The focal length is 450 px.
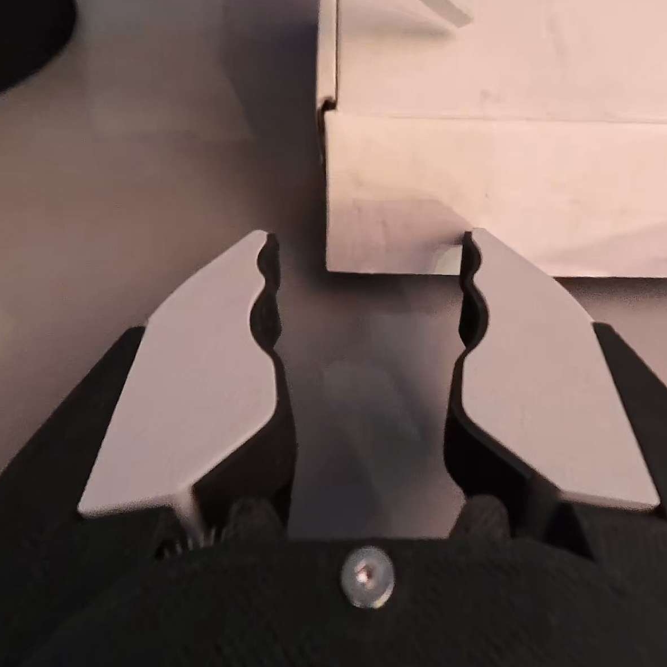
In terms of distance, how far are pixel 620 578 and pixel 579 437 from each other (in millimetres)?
19

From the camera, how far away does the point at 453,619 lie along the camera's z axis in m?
0.052

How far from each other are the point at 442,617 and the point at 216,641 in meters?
0.023

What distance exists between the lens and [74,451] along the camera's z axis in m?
0.076

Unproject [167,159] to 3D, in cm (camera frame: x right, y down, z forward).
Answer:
(-6.7, -7.3, 18.2)

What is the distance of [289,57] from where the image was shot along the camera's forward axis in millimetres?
193

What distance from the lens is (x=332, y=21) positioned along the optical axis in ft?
0.424

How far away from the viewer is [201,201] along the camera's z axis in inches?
6.96

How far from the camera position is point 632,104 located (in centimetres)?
11.4

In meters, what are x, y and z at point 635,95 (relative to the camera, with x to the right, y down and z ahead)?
(0.088, -0.070, 0.115)

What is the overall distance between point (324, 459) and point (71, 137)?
163 mm

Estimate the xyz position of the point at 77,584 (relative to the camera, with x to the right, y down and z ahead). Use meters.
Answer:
(-0.029, 0.028, 0.062)

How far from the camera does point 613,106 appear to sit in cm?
11.4

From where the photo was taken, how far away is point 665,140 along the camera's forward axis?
11.4cm

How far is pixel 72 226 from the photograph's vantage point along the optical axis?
17.6cm
